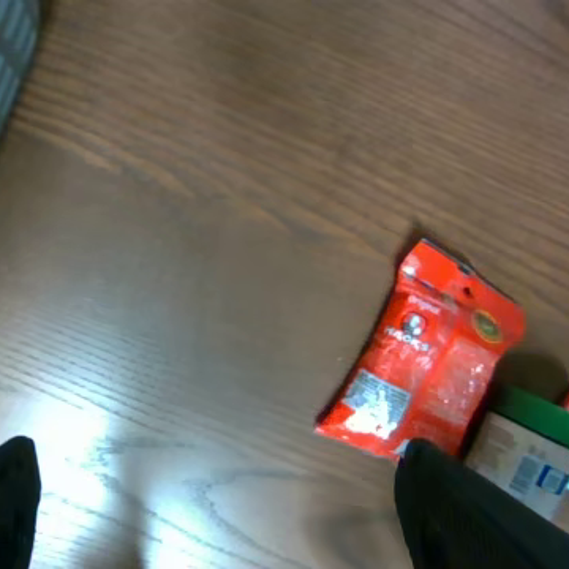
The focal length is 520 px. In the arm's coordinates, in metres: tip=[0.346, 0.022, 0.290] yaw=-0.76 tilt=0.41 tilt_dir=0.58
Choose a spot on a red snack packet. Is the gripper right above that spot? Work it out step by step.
Red snack packet: at (451, 324)
Going straight down, the gripper lands at: (172, 306)
Offset right in the image ≈ 0.205 m
Offset up in the image ≈ -0.009 m
Image right, in the arm's axes = (cos(yaw), sin(yaw)) = (cos(-0.76), sin(-0.76)) = (0.725, -0.689)
Image up, in the arm's axes = (-sin(yaw), cos(yaw)) = (0.689, 0.725)
Move = offset right × image right + offset up × image up = 0.205 × (0.725, -0.689) + (-0.009) × (0.689, 0.725) = (0.142, -0.148) m
New position = tip + move = (0.346, 0.022) + (0.142, -0.148) = (0.488, -0.126) m
Length of the move = √(0.142² + (-0.148)²) = 0.205 m
Lined up (within 0.02 m)? 0.205 ≥ 0.02, so no
